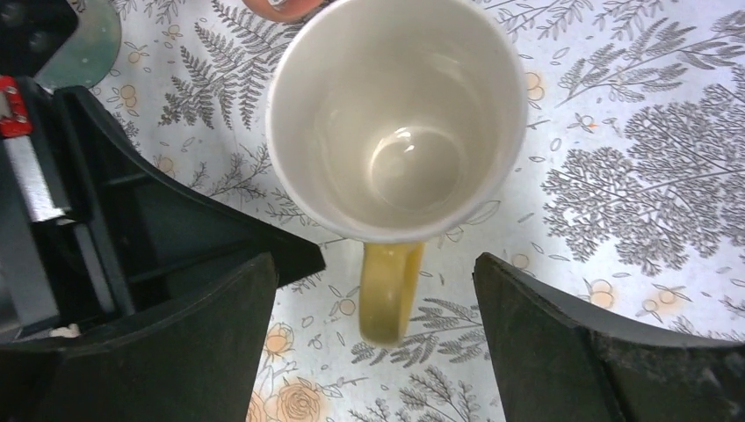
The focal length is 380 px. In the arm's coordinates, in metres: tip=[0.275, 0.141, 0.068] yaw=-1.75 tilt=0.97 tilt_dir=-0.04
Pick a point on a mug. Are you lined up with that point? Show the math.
Mug: at (396, 103)
Going straight down, the gripper lands at: (374, 262)
Gap right in the picture: about 0.003 m
Gap up in the picture: about 0.079 m
Picture right, in the arm's axes = (cos(yaw), sin(yaw)) = (cos(-1.75), sin(-1.75)) = (-0.178, -0.984)
Picture up, in the arm's axes = (-sin(yaw), cos(yaw)) = (0.984, -0.178)
Move = gap right * picture right + gap up * picture up = 0.003 * (-0.178, -0.984) + 0.079 * (0.984, -0.178) = (0.077, -0.017) m
New position = tip + move = (0.275, 0.141) + (0.077, -0.017) = (0.352, 0.124) m
Length of the move = sqrt(0.077^2 + (-0.017)^2) = 0.079 m
Lined up (within 0.02 m)? 0.079 >= 0.02, so no
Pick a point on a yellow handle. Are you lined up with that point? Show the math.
Yellow handle: at (392, 263)
Going straight down, the gripper lands at: (374, 262)
Gap right in the picture: about 0.011 m
Gap up in the picture: about 0.001 m
Picture right, in the arm's axes = (cos(yaw), sin(yaw)) = (cos(-1.75), sin(-1.75)) = (-0.178, -0.984)
Picture up, in the arm's axes = (-sin(yaw), cos(yaw)) = (0.984, -0.178)
Move = gap right * picture right + gap up * picture up = 0.011 * (-0.178, -0.984) + 0.001 * (0.984, -0.178) = (-0.001, -0.011) m
New position = tip + move = (0.275, 0.141) + (-0.001, -0.011) = (0.274, 0.130) m
Length of the move = sqrt((-0.001)^2 + (-0.011)^2) = 0.011 m
Lined up (within 0.02 m)? 0.011 < 0.02, so yes
